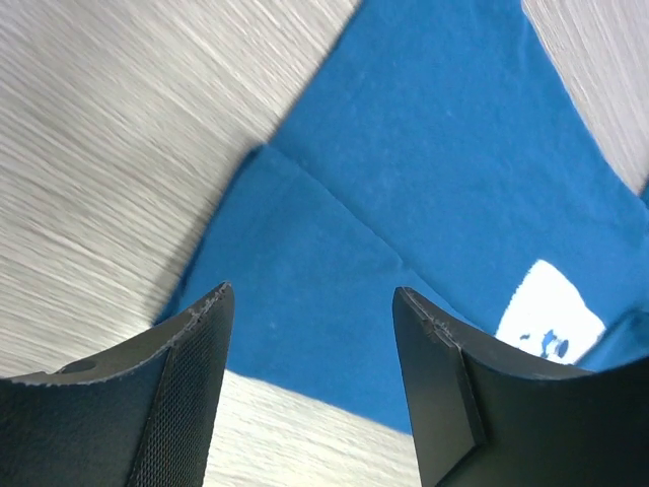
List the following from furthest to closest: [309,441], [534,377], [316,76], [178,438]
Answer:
[309,441] > [316,76] > [178,438] > [534,377]

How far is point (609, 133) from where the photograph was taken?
1.241 feet

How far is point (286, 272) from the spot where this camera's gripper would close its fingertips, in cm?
9.0

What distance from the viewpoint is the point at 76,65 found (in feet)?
0.553

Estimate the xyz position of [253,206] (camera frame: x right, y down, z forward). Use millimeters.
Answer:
(-40, -21, 219)

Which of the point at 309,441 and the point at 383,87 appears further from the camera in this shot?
the point at 309,441

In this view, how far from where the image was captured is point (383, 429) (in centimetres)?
30.6

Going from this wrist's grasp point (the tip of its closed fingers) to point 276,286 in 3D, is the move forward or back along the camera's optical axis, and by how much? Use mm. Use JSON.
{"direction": "forward", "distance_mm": 87}

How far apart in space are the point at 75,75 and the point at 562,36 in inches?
13.65

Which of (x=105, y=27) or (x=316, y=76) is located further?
(x=316, y=76)

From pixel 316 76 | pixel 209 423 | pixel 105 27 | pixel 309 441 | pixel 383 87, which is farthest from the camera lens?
pixel 309 441

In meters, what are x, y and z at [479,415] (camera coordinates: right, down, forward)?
(0.029, 0.032, 0.074)

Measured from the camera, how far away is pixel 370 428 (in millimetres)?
299

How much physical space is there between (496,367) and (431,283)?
230mm

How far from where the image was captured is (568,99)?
0.336 meters

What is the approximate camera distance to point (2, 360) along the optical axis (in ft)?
0.580

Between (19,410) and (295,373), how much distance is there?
220mm

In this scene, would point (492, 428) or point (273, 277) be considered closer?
point (492, 428)

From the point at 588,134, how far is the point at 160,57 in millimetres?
363

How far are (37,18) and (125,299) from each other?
12.6cm

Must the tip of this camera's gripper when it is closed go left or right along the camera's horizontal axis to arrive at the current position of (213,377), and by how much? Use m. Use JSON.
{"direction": "left", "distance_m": 0.030}

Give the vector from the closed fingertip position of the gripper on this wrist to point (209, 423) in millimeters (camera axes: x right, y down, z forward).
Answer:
(-30, 33, -35)

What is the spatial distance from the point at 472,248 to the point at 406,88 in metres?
0.134

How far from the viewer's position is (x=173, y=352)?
0.086m

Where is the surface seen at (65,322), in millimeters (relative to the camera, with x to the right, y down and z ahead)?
(-123, 36, 186)

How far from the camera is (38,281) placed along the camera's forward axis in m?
0.178

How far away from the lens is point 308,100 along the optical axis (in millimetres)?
223
